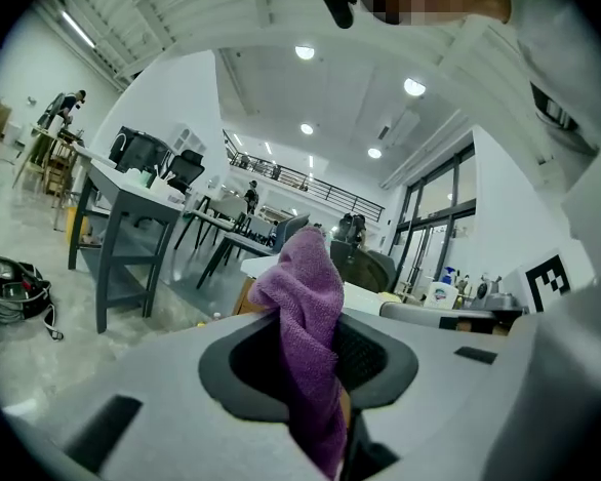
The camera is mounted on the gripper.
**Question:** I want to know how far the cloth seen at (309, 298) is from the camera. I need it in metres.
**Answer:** 0.085 m

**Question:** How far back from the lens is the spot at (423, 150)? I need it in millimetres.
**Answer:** 3470 mm

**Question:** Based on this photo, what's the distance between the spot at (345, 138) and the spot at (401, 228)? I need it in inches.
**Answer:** 167.4 in

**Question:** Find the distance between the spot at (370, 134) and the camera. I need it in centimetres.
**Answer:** 472.2 cm

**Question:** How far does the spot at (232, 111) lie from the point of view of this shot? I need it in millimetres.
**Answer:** 5809 mm

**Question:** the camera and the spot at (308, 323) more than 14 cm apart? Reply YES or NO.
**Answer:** NO

